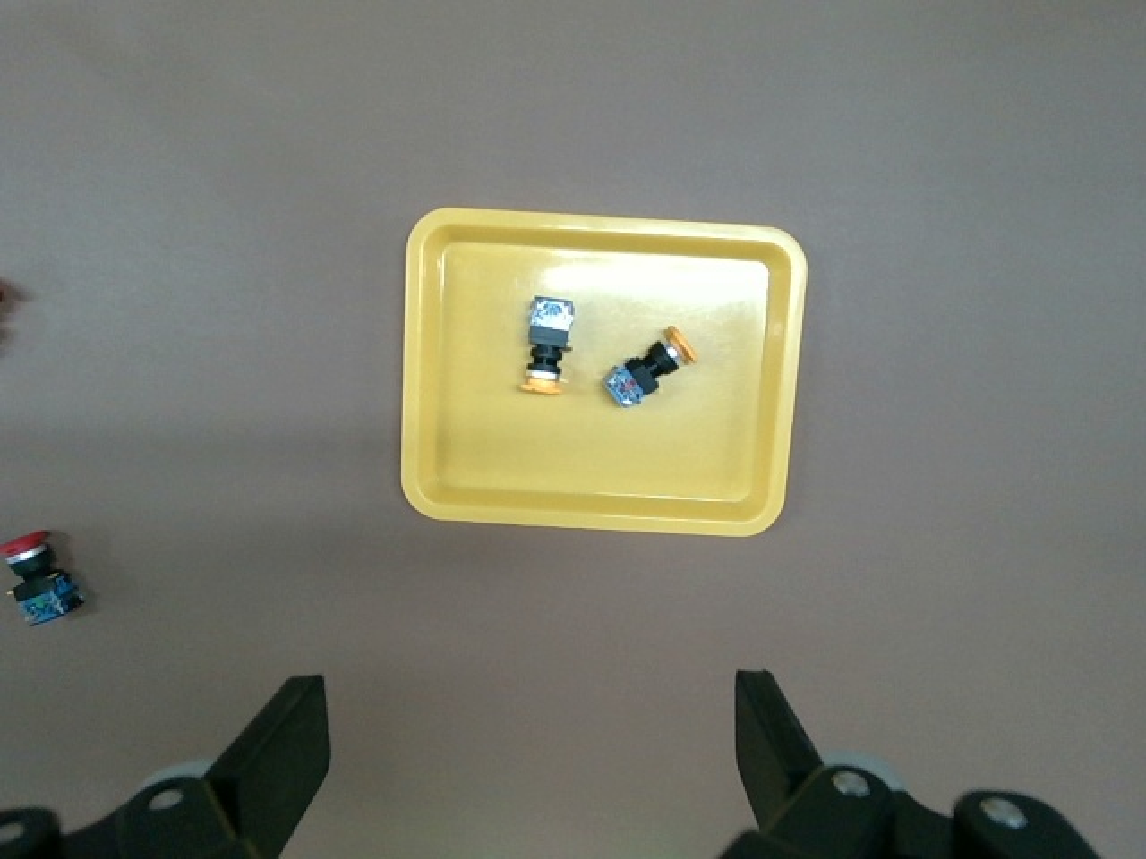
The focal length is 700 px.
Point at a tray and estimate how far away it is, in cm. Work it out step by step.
Position in the image: (690, 460)
Endpoints: (405, 361), (796, 383)
Size in the image = sqrt((796 - 405)^2 + (383 - 361)^2) = 392 px
True size: about 33.2 cm
Depth = focal length * true size / size in the image = 700 * 33.2 / 392 = 59.3 cm
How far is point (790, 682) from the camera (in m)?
0.65
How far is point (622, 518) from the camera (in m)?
0.60
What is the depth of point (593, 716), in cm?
65.6
